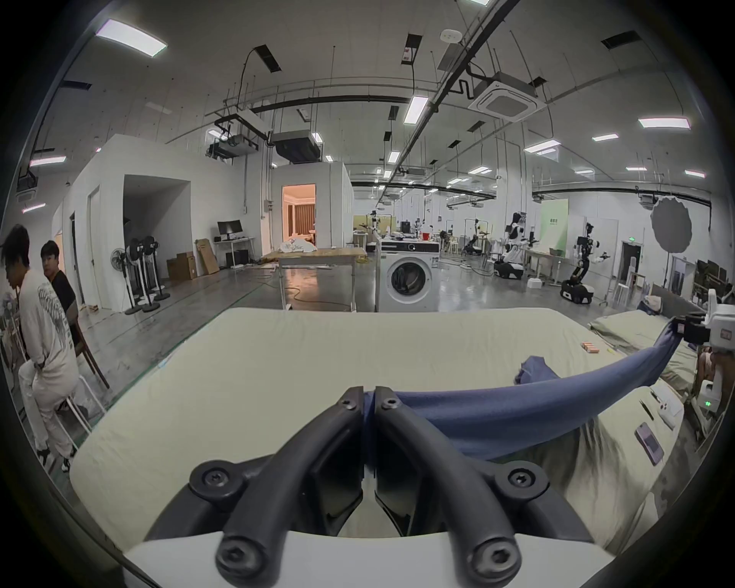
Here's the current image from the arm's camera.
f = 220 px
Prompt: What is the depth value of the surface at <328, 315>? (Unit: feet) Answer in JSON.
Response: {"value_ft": 3.3}

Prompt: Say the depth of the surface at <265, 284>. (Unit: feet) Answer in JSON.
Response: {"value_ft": 12.0}

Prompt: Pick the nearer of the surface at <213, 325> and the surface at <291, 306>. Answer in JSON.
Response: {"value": "surface at <213, 325>"}

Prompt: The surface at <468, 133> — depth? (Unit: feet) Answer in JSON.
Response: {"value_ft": 21.5}

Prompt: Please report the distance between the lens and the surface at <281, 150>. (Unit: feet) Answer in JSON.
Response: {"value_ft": 15.4}

